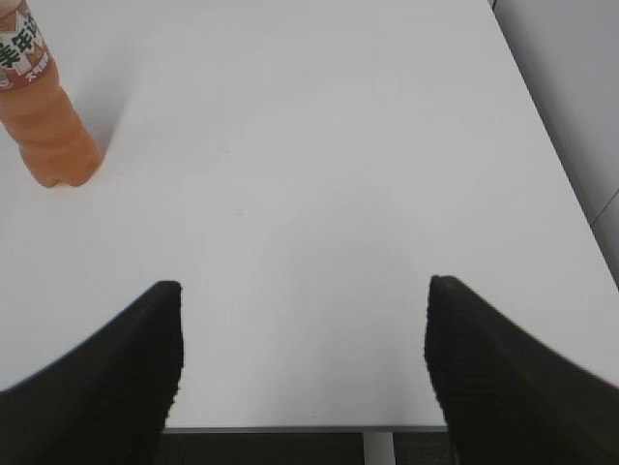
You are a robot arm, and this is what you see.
If the bottle near (40, 116) were pushed a little toward the left edge of the frame, would it get farther from the centre? Return JSON.
Answer: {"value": "yes"}
Suppose a camera move to centre the bottle near (40, 116) is too large. Which side of centre will the bottle near (40, 116) end up on, left or right? Return JSON.
Answer: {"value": "right"}
